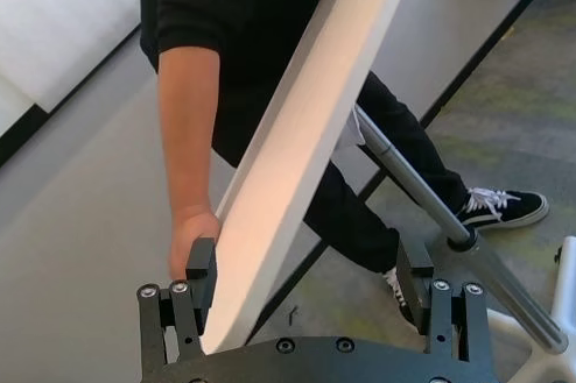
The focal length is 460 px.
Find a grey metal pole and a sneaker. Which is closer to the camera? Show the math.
Grey metal pole: pixel (478, 257), depth ≈ 65.0 cm
Sneaker: pixel (489, 208), depth ≈ 119.4 cm
Compare the depths: 65.0 < 119.4
Answer: grey metal pole
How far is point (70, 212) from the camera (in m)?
1.35
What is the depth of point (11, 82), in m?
1.23
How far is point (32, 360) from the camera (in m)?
1.37
